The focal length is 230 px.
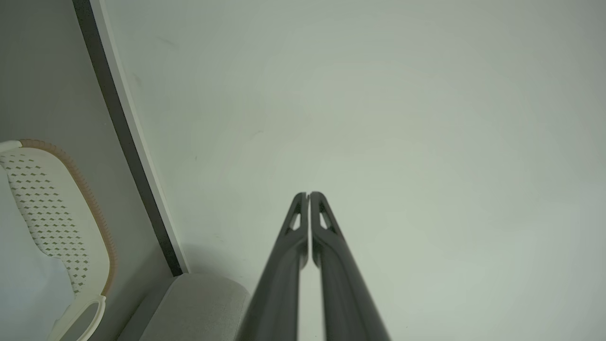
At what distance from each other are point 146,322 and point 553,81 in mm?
1173

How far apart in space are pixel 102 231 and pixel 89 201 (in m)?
0.058

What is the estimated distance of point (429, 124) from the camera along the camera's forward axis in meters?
0.580

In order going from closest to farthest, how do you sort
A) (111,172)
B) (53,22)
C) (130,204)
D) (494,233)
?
1. (53,22)
2. (111,172)
3. (130,204)
4. (494,233)

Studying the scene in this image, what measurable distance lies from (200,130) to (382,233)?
61.7cm

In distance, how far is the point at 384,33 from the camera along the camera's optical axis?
1.599 ft

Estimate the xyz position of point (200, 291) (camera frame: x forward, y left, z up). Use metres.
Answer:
(0.655, 0.298, -0.322)

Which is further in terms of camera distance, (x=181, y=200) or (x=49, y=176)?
(x=181, y=200)

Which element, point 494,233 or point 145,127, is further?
point 494,233

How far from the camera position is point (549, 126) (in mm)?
572

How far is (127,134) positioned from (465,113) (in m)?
0.864

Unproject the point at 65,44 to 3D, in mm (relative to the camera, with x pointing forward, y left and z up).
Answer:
(445, 492, 280)

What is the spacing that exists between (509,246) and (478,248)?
0.343 feet

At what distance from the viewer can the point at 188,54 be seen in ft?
1.668

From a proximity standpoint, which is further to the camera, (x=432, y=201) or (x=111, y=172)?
(x=432, y=201)

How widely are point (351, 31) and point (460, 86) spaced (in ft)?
0.953

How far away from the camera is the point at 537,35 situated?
47.8cm

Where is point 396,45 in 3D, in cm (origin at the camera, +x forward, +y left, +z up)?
(49.8, -20.1, 29.3)

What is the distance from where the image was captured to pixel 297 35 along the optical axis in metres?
0.490

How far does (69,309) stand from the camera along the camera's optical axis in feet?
1.181

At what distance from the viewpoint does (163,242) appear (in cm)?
77.0

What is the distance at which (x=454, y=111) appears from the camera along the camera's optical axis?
56.3 centimetres

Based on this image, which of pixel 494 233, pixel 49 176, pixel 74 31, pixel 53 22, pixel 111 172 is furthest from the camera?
pixel 494 233
